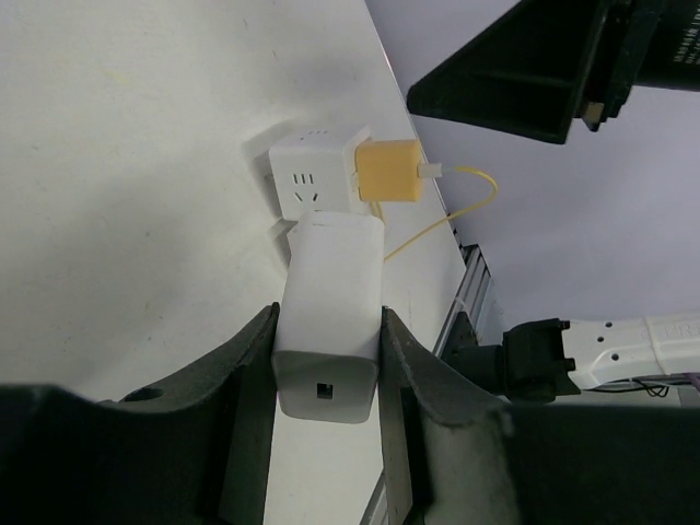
Input: Find the distance between the spot at <255, 468> and the camera.
A: 10.2 cm
B: 6.1 cm
Output: A
Input: Find the distance between the spot at <304, 455> and the camera.
A: 15.9 cm
B: 62.4 cm
C: 123.7 cm
D: 31.5 cm
Output: D
Input: Find the distance between the spot at <627, 359> and the camera.
A: 73.2 cm
B: 24.2 cm
C: 127.4 cm
D: 42.1 cm
Output: D
Input: Find the distance between the spot at <377, 173> and the camera.
A: 20.7 cm
B: 30.6 cm
Output: B
